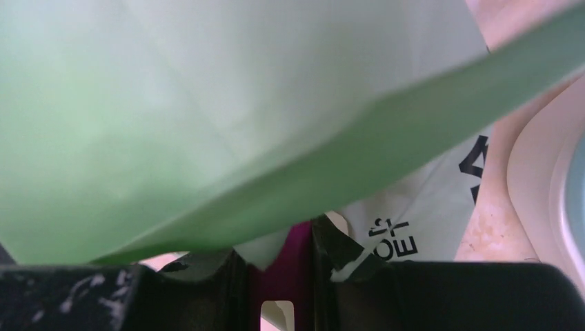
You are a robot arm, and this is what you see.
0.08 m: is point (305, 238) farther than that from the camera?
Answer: Yes
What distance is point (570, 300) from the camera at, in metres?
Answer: 0.032 m
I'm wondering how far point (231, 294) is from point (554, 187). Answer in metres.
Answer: 0.201 m
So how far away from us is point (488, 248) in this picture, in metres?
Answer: 0.274 m
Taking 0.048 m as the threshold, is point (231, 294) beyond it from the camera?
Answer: Yes
